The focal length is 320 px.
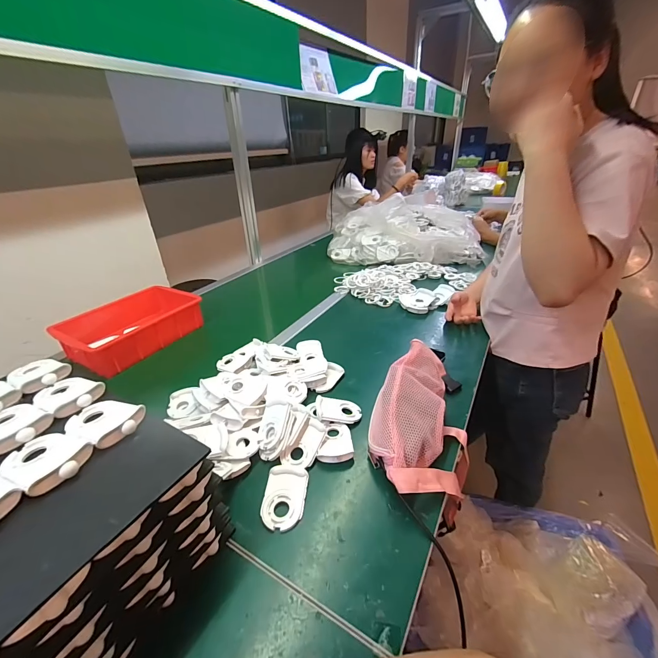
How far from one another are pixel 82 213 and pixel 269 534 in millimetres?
1151

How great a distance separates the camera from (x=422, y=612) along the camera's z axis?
785 mm

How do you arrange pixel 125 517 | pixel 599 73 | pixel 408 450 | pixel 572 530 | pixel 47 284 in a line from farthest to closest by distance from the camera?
1. pixel 47 284
2. pixel 572 530
3. pixel 599 73
4. pixel 408 450
5. pixel 125 517

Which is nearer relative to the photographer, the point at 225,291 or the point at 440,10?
the point at 225,291

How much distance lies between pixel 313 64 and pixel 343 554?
66.16 inches

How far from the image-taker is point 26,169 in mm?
1145

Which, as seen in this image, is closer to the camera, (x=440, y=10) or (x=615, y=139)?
(x=615, y=139)

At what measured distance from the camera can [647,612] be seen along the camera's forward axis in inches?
28.65

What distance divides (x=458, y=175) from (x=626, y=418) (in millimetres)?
1762

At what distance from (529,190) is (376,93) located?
1.678 metres

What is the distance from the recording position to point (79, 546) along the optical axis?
258mm

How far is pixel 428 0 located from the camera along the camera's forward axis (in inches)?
75.39

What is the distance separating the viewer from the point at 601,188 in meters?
0.484

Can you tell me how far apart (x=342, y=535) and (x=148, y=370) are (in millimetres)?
586

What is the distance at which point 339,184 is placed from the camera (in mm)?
2194

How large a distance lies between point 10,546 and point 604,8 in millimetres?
940

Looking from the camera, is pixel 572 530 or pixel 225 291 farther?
pixel 225 291

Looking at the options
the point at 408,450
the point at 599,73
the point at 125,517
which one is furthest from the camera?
the point at 599,73

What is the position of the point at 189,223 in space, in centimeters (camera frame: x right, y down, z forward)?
(-90.0, -67.8, 208.1)

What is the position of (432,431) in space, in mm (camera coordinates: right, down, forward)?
(159, 158, 498)

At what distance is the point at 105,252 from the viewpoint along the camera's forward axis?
1.149 metres

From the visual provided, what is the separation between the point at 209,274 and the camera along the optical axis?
156.3 centimetres

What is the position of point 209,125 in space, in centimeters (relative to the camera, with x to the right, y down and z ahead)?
(-70.6, -120.8, 191.4)
